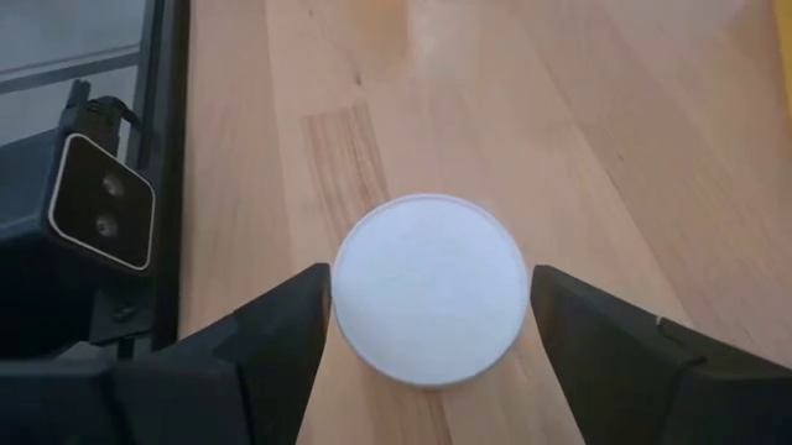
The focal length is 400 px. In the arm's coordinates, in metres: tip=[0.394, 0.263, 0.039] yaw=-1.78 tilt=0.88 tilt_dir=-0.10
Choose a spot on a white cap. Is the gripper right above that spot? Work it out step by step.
White cap: pixel (432, 298)
Going straight down, the gripper lands at: (436, 292)
Gap right in the picture ~ 0.000 m
Gap up in the picture ~ -0.003 m
Picture right, in the arm's axes = (cos(yaw), sin(yaw)) = (cos(-1.78), sin(-1.78)) = (-0.208, -0.978)
Picture up, in the arm's axes = (-sin(yaw), cos(yaw)) = (0.978, -0.208)
Move = gap right * picture right + gap up * picture up = 0.000 * (-0.208, -0.978) + (-0.003) * (0.978, -0.208) = (-0.003, 0.001) m
New position = tip + move = (0.394, 0.263) + (-0.003, 0.001) = (0.391, 0.264) m
Distance to move = sqrt((-0.003)**2 + 0.001**2) = 0.003 m
Lined up (within 0.02 m)? 0.003 < 0.02, so yes
